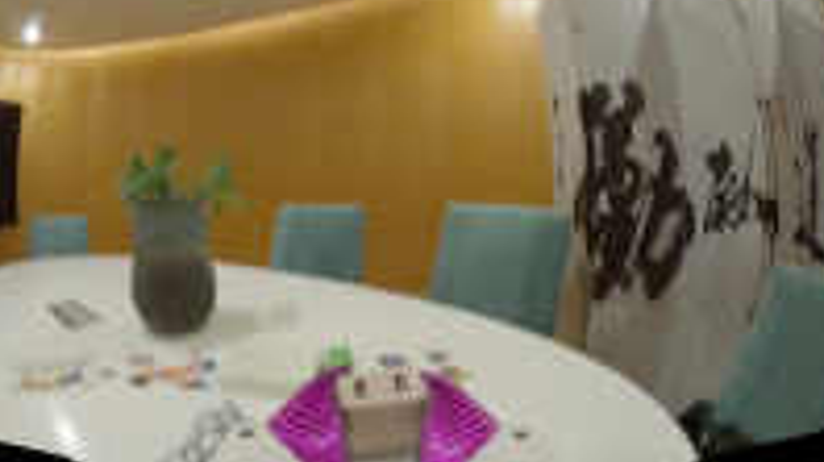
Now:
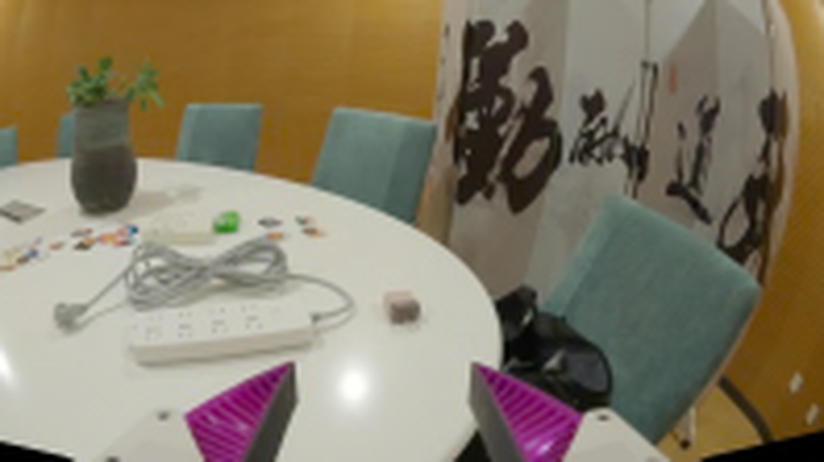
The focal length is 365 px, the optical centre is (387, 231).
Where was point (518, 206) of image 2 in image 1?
[655, 292]
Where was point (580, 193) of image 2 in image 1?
[718, 266]
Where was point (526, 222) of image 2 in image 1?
[663, 310]
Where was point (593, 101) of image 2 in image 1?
[719, 157]
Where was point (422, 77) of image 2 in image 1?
[528, 161]
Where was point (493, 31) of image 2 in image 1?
[609, 95]
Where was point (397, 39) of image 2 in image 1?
[496, 123]
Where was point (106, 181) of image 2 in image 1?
[173, 297]
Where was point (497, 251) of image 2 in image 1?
[635, 348]
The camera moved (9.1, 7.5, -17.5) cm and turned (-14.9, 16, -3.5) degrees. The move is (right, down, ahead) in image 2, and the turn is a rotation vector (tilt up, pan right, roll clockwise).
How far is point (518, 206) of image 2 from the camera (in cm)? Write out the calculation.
Same point in image 1: (655, 292)
Lens distortion: too large to triangulate
Depth: about 149.3 cm
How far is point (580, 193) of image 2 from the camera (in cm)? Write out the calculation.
Same point in image 1: (718, 266)
Lens distortion: too large to triangulate
Depth: about 127.5 cm
